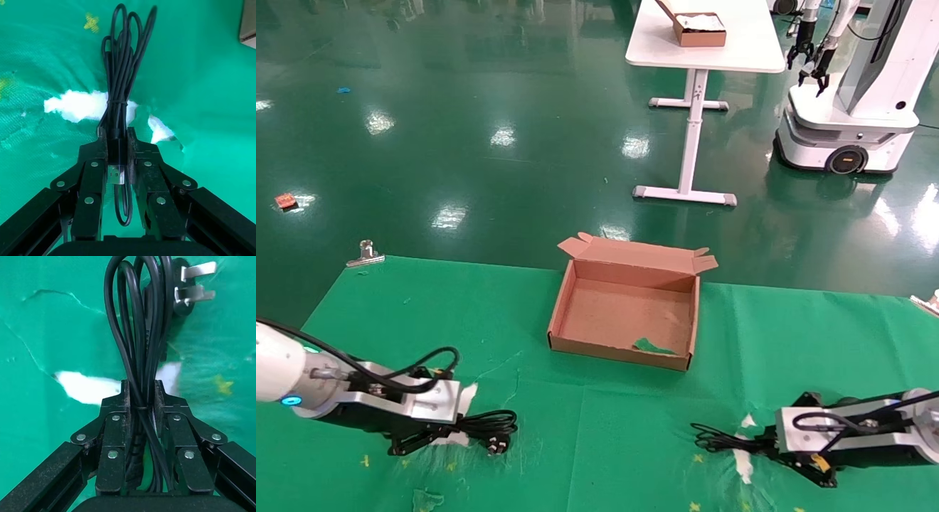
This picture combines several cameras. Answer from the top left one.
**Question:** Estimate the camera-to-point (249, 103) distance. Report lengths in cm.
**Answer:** About 15.2 cm.

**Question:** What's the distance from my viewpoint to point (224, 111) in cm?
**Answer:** The camera is 14.5 cm from point (224, 111).

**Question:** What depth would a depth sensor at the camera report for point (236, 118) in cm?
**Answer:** Its depth is about 14.8 cm.

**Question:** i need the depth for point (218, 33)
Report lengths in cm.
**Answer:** It's about 14.3 cm away.

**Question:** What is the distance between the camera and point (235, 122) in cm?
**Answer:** 14.8 cm.

